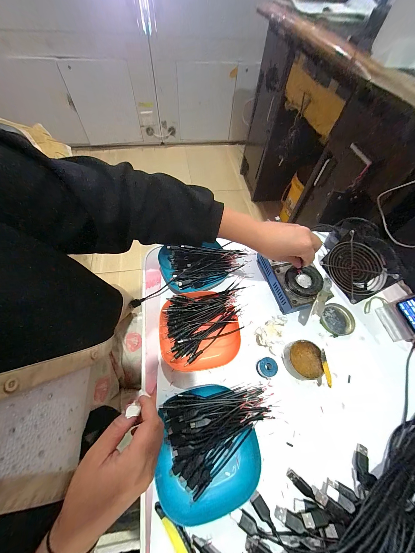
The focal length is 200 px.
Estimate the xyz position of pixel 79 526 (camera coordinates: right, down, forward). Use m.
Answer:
(-0.118, 0.230, 0.187)

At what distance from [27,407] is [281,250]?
36.6 centimetres

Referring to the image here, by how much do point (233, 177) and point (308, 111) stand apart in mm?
849

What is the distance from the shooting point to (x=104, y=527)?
0.195m

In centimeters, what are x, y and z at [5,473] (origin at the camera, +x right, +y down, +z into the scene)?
(-17.3, 16.9, 17.4)

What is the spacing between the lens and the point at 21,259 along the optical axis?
25.3cm

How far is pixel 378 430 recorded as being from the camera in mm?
321

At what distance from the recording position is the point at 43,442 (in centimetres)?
20.6

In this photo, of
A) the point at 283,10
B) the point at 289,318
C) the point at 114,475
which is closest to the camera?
the point at 114,475

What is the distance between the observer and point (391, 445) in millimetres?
309

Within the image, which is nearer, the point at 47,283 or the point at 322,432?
the point at 47,283

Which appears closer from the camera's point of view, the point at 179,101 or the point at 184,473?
the point at 184,473

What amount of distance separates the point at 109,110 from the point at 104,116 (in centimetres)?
8.1

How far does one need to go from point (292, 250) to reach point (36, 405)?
37.4cm

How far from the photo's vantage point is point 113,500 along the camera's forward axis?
0.621 ft

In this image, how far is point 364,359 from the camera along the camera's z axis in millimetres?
378

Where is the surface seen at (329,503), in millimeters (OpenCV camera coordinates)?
(160, 298, 266)

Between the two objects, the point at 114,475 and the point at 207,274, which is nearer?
the point at 114,475

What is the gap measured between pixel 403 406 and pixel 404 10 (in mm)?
728

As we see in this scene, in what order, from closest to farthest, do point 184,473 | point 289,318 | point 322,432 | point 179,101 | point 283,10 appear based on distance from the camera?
point 184,473, point 322,432, point 289,318, point 283,10, point 179,101

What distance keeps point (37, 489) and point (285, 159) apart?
1298mm

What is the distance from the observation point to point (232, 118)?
69.07 inches

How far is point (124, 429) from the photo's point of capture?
227mm
